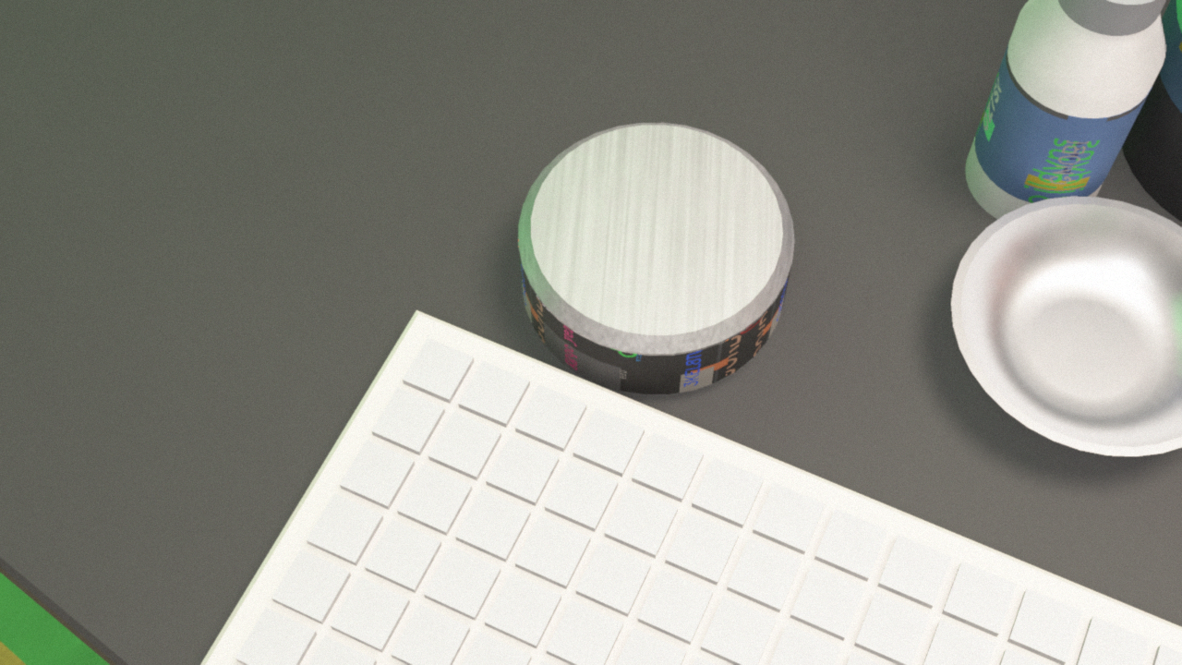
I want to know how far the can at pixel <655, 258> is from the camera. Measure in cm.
approx. 45.3 centimetres
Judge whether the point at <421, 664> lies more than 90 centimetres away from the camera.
no
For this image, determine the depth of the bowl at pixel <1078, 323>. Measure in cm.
approx. 47.7 centimetres
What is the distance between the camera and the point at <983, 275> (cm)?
approx. 47.4 centimetres
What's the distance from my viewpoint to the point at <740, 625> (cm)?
approx. 41.5 centimetres
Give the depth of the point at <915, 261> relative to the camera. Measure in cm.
approx. 49.3 centimetres
